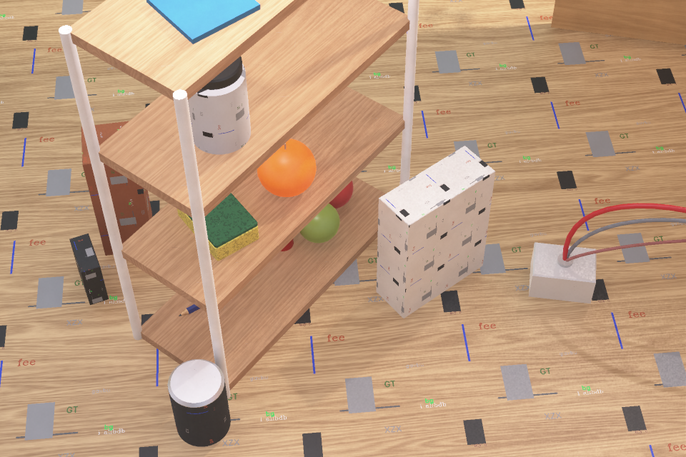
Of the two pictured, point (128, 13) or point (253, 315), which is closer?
point (128, 13)

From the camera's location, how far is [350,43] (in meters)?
1.564

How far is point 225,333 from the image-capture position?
173.0cm

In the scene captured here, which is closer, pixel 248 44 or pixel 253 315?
pixel 248 44

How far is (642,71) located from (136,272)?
0.940 metres

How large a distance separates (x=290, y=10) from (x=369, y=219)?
0.586 m

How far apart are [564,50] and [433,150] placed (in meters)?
0.342

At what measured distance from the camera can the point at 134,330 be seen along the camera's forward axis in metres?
1.725

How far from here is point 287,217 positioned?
162.3 cm

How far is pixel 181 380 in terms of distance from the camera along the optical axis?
1569 millimetres

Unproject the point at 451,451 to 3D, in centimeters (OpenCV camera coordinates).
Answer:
(14.6, 30.0, 162.4)

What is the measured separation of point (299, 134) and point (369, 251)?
233mm

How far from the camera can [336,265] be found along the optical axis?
1.808 metres

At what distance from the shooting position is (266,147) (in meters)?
1.447

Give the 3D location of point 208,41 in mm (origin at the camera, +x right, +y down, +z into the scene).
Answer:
(-144, -200, 1289)

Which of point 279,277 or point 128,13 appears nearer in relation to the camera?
point 128,13

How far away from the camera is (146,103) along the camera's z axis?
2.053 m
